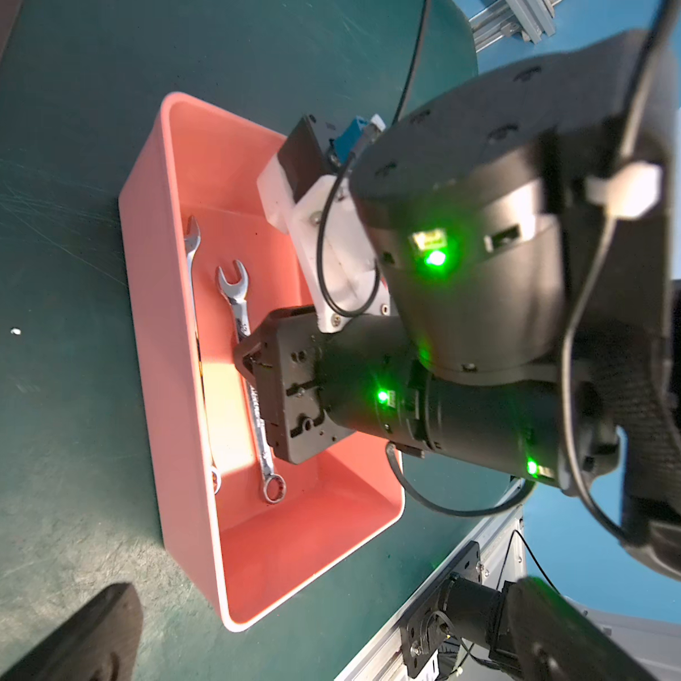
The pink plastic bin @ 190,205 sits 24.9 cm from the camera.
